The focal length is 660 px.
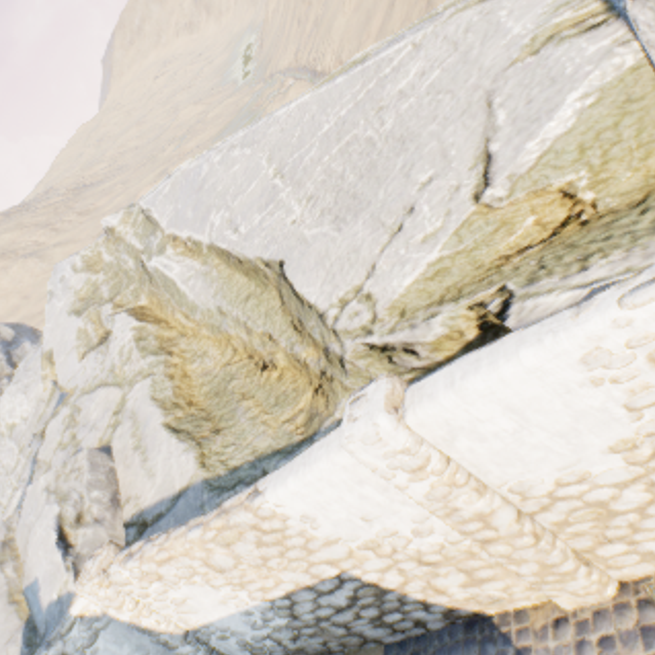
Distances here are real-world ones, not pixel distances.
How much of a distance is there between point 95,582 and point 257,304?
5138mm

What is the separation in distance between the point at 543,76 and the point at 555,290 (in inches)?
107

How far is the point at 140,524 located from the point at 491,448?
808 centimetres

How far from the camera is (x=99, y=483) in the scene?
1360 cm

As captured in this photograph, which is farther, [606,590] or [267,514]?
[267,514]

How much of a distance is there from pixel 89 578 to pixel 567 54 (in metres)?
9.98

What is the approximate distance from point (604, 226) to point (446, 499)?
132 inches

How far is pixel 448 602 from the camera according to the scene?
8841mm

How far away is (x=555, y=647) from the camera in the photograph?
26.0 ft

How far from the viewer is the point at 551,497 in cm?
695

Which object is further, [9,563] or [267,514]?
[9,563]

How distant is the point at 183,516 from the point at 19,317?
55.6m

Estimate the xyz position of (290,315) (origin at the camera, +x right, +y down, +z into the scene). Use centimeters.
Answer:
(-68, -30, 1170)

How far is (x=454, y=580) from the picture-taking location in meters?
8.43

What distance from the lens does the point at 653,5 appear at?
5.95m

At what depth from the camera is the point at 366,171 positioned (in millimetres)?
10004

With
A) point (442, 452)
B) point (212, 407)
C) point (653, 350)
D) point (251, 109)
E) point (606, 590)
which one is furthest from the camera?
point (251, 109)

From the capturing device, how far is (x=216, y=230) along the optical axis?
1327 cm

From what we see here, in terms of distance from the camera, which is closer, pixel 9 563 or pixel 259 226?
pixel 259 226

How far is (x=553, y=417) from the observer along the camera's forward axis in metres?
6.17

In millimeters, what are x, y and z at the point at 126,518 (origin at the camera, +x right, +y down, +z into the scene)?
(-3851, 3467, 13053)

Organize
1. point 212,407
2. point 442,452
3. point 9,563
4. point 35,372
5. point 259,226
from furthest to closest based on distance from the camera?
point 35,372
point 9,563
point 212,407
point 259,226
point 442,452

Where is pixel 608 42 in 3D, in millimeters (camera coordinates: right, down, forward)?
(3152, -3226, 7184)
